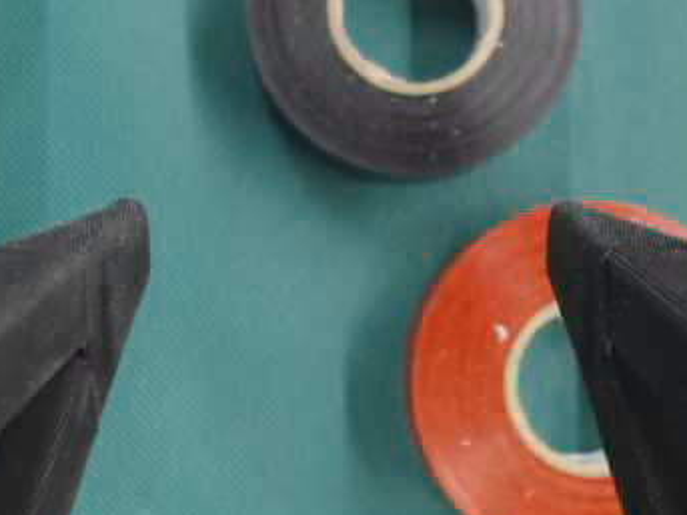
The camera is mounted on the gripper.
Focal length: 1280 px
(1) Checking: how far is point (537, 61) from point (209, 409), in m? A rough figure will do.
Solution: Somewhere around 0.10 m.
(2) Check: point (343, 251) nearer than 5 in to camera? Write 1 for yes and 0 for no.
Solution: 0
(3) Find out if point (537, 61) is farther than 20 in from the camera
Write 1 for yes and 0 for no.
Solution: 0
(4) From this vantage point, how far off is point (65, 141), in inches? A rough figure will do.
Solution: Depth: 11 in.
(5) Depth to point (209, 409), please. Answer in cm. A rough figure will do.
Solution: Maybe 27 cm.
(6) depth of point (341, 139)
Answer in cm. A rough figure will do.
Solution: I'd say 26 cm.
